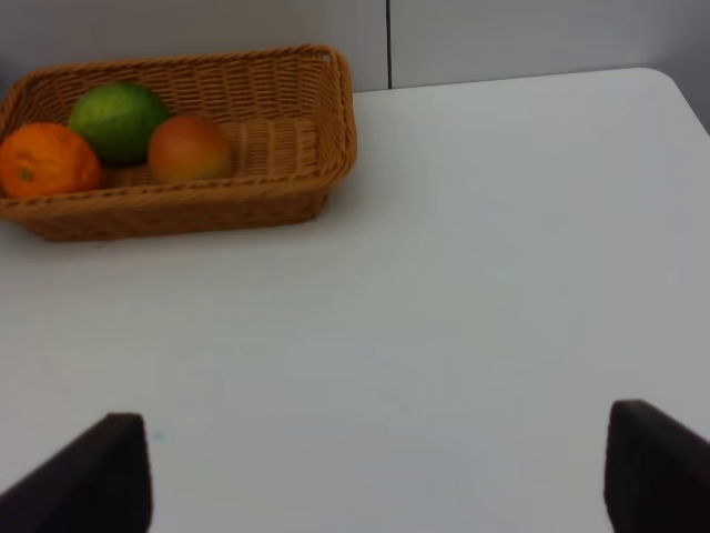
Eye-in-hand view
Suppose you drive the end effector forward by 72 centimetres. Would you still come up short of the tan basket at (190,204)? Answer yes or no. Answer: no
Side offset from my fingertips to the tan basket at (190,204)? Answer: left by 11.7 centimetres
